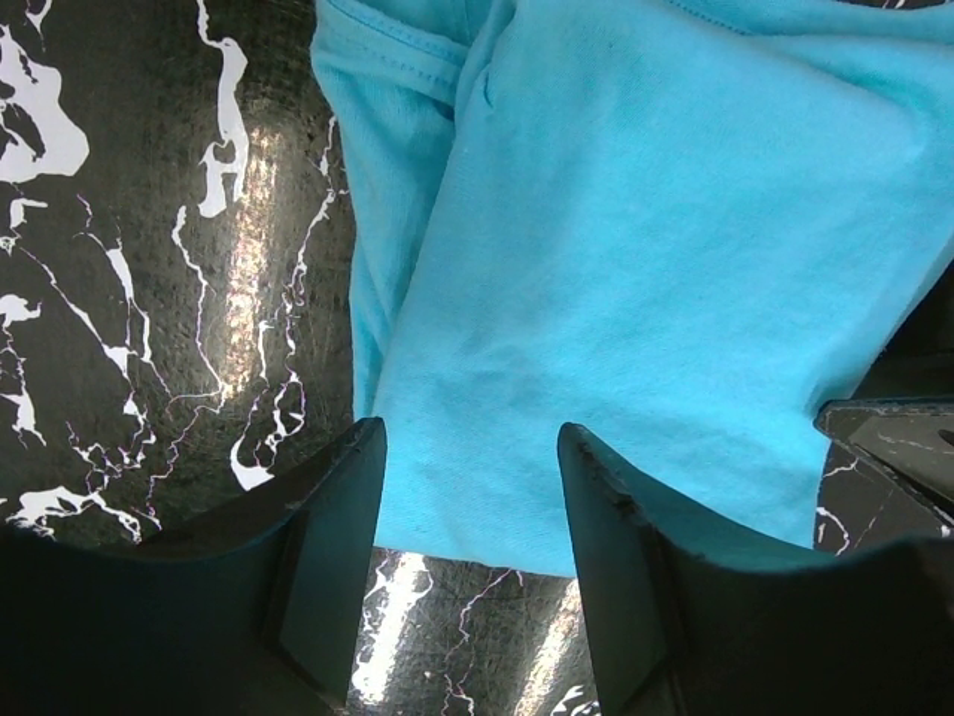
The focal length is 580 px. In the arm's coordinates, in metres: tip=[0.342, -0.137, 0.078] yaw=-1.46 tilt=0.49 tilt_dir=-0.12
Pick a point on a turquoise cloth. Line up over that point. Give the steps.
Turquoise cloth: pixel (653, 223)
Spot straight below the gripper: (458, 379)
Gap right in the image ≈ 0.059 m
Gap up in the image ≈ 0.048 m
Image right, in the arm's axes = (cos(yaw), sin(yaw)) = (cos(-1.46), sin(-1.46)) = (0.111, -0.994)
Image up, in the arm's axes = (-sin(yaw), cos(yaw)) = (0.994, 0.111)
Move = gap right * image right + gap up * image up = 0.059 * (0.111, -0.994) + 0.048 * (0.994, 0.111) = (0.054, -0.053) m
Target = tip + move = (0.342, -0.137) + (0.054, -0.053) = (0.396, -0.190) m
Length of the move = sqrt(0.054^2 + (-0.053)^2) = 0.076 m
Lined up already (within 0.02 m)? 0.076 >= 0.02, so no
